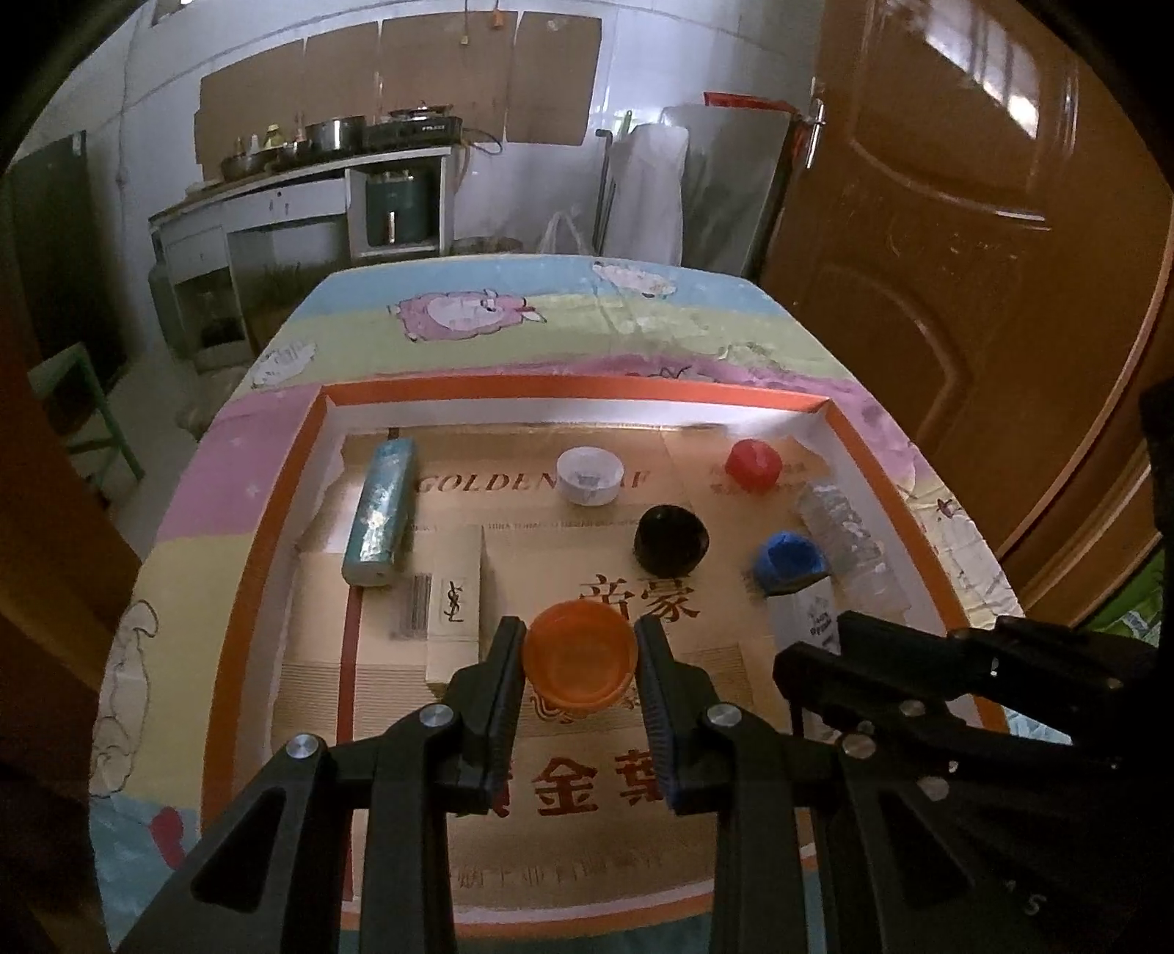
object width the white cap at pixel (588, 472) (cm):
3.0
the white cap at pixel (588, 472) → the orange cap at pixel (580, 647) length (cm):
10.6
the white cap at pixel (588, 472) distance from viewpoint (cm):
20.5
range to the orange cap at pixel (580, 647) (cm):
11.4
